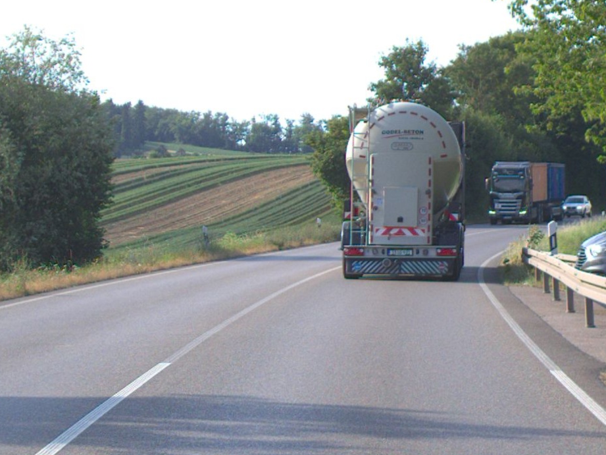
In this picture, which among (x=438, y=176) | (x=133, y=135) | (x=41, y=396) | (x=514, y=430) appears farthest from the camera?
(x=133, y=135)

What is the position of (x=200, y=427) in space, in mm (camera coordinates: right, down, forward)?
(-705, 1368, 15530)

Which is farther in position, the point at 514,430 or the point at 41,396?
the point at 41,396

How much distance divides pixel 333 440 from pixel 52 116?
5574 centimetres

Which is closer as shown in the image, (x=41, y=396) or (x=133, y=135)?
(x=41, y=396)

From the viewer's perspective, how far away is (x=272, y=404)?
17407 millimetres

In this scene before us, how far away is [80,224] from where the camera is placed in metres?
70.5

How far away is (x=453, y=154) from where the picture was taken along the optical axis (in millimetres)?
46996

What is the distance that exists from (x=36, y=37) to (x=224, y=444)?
57.1m

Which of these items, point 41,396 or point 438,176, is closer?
point 41,396

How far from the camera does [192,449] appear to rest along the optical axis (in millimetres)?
14115

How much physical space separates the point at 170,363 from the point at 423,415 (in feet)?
18.0

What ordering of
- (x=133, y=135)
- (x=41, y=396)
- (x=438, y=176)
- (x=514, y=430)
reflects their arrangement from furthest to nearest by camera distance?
(x=133, y=135) > (x=438, y=176) > (x=41, y=396) > (x=514, y=430)

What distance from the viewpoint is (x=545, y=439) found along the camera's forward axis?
593 inches

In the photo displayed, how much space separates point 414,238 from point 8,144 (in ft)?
78.4

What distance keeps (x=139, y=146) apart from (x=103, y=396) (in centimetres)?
5181

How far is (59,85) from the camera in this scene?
7022 centimetres

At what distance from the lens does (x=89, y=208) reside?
7082cm

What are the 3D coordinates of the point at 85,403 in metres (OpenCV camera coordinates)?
(-1.67, 1.34, 17.32)

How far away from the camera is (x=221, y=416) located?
16.3 m

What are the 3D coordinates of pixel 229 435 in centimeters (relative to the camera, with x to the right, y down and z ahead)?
(-48, 137, 1497)

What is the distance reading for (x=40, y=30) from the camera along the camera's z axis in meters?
72.5

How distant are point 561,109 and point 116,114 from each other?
27091 mm
